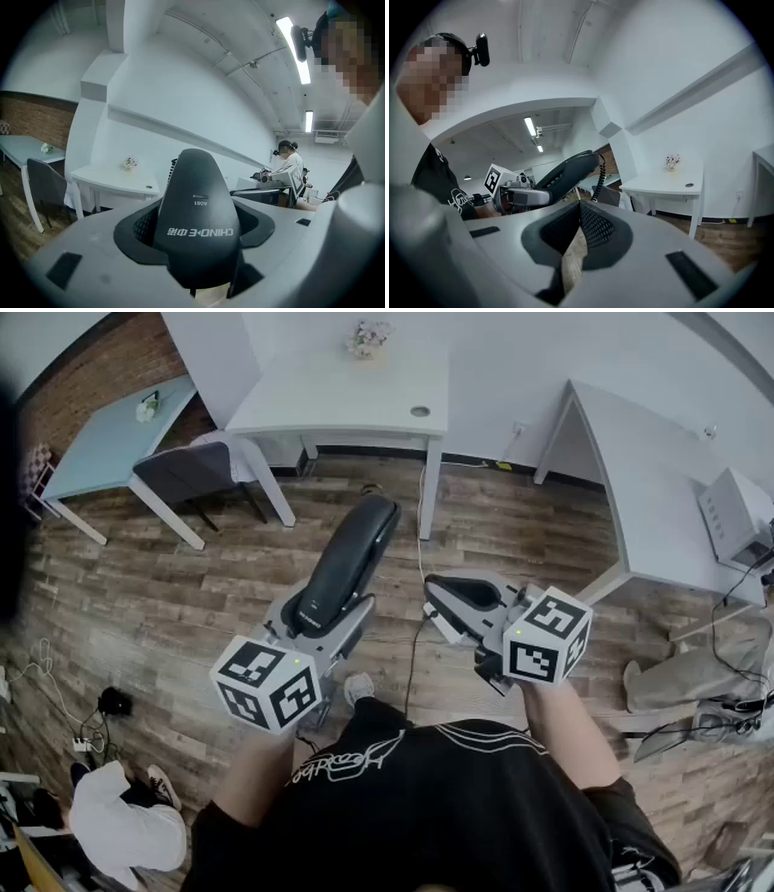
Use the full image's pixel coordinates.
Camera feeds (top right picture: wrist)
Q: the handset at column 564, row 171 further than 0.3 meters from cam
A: no
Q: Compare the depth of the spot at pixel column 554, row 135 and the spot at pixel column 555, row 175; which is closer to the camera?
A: the spot at pixel column 555, row 175
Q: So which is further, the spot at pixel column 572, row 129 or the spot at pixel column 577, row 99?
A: the spot at pixel column 572, row 129
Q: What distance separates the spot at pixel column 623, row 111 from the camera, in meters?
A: about 1.19 meters
